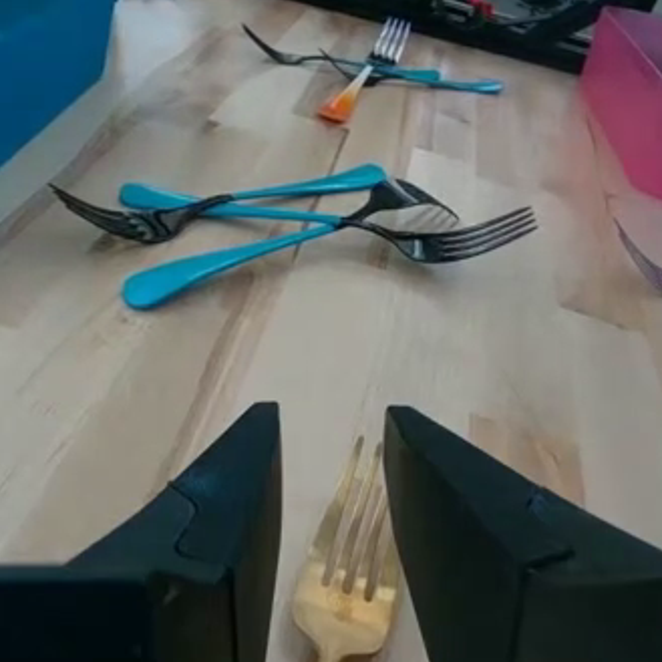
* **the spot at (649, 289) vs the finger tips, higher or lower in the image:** higher
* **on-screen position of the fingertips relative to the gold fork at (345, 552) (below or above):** above
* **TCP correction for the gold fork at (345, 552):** 1.1 cm right / 8.1 cm down
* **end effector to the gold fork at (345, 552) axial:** 6.7 cm
